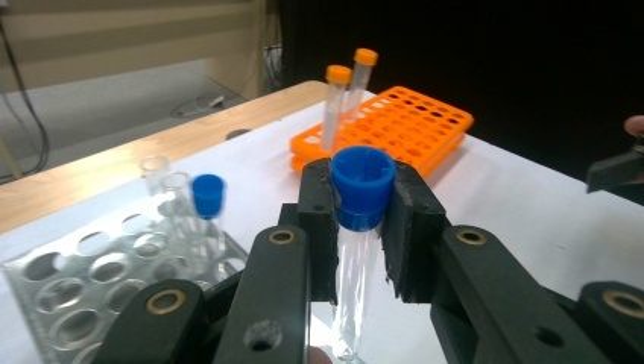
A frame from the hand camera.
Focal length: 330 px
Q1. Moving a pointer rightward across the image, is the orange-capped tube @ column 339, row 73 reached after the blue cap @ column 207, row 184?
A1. yes

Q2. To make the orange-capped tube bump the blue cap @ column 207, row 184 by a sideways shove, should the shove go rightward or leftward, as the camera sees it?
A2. leftward

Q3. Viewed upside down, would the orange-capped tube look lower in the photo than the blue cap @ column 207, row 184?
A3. yes

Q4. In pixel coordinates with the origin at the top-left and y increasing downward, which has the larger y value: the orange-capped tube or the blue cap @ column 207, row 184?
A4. the blue cap

